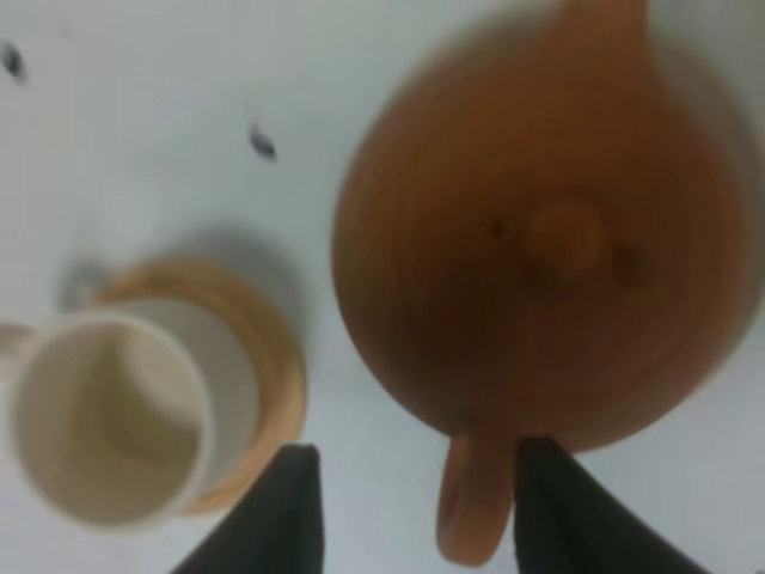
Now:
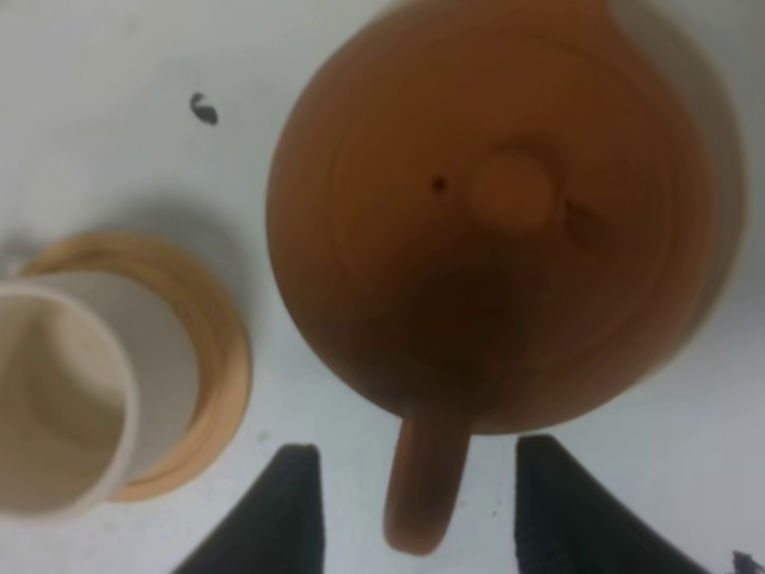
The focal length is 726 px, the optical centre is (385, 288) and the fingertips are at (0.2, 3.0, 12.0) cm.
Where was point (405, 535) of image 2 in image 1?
[459, 547]
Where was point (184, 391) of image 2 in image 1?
[248, 412]
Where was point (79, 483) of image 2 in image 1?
[155, 498]
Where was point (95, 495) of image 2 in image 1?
[171, 509]
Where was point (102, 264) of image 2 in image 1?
[171, 291]
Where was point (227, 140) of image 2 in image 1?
[285, 173]
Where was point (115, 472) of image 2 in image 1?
[191, 489]
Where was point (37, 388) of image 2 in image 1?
[111, 408]
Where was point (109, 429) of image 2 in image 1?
[181, 448]
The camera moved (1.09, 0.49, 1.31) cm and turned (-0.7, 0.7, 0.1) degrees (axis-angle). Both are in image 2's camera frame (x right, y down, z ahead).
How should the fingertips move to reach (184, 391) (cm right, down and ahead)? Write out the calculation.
In image 1: (248, 412)
Lens distortion: small
Corrected for the turn = (248, 412) rotated by (0.7, -0.7, -0.1) degrees = (239, 403)
Disparity in x = 239 - 184 = 55 px
Pixels from centre = 239 - 385 = -146 px
Depth = (focal length · move right - pixels from centre · move ahead) / disparity = (726 · 1.09 - (-146) · 1.31) / 55 = (791.34 - (-191.26)) / 55 = 982.6 / 55 = 17.9 cm
Right of the camera = (x - centre x) · depth / focal length = (184 - 385) · 17.9 / 726 = -5.0 cm
Down from the camera = (y - centre y) · depth / focal length = (391 - 288) · 17.9 / 726 = 2.5 cm
Offset = (right, down, depth) - fingertips = (-5.0, 2.5, 17.9) - (0.2, 3.0, 12.0) = (-5.2, -0.5, 5.9) cm
Between the fingers? no
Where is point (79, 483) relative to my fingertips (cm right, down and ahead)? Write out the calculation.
In image 1: (155, 498)
Lens distortion: small
Corrected for the turn = (155, 498) rotated by (0.7, -0.7, -0.1) degrees = (146, 490)
Disparity in x = 146 - 79 = 67 px
Pixels from centre = 146 - 385 = -239 px
Depth = (focal length · move right - pixels from centre · move ahead) / disparity = (726 · 1.09 - (-239) · 1.31) / 67 = (791.34 - (-313.09)) / 67 = 1104.43 / 67 = 16.5 cm
Right of the camera = (x - centre x) · depth / focal length = (79 - 385) · 16.5 / 726 = -7.0 cm
Down from the camera = (y - centre y) · depth / focal length = (483 - 288) · 16.5 / 726 = 4.4 cm
Offset = (right, down, depth) - fingertips = (-7.0, 4.4, 16.5) - (0.2, 3.0, 12.0) = (-7.2, 1.4, 4.5) cm
Between the fingers? no
